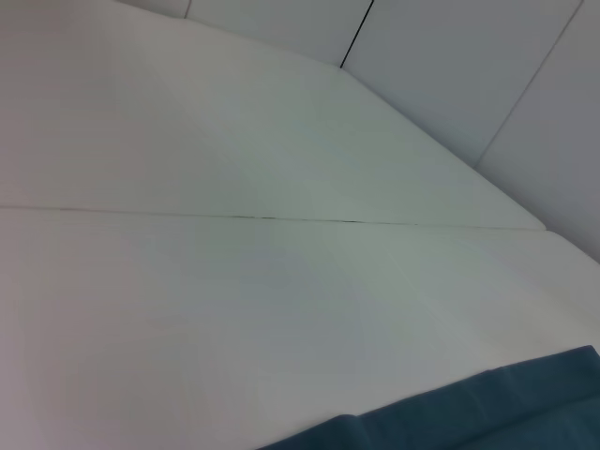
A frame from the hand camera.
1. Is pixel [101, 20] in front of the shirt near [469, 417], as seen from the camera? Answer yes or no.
no
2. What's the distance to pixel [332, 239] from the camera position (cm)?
about 53.8 cm
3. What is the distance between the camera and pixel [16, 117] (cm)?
about 47.4 cm
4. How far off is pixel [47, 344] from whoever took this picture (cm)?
about 29.4 cm
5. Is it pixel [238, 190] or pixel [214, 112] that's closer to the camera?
pixel [238, 190]
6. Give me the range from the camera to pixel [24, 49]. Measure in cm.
about 59.9 cm
